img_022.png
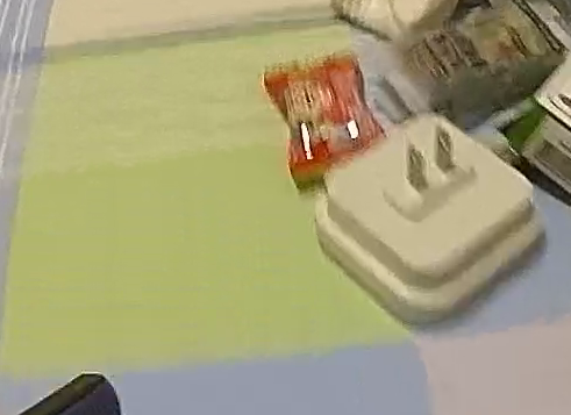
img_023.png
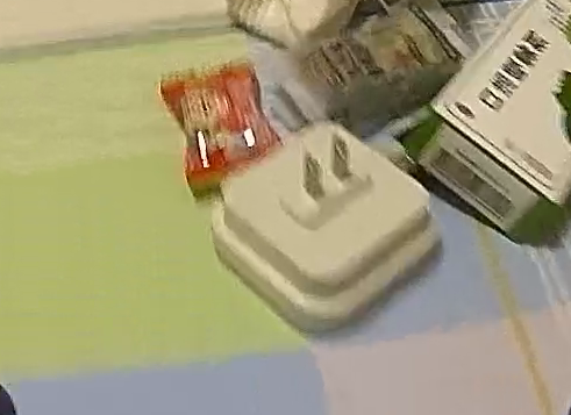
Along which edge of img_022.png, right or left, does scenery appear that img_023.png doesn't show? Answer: Left.
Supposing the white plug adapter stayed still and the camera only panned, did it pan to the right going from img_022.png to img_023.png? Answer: Yes.
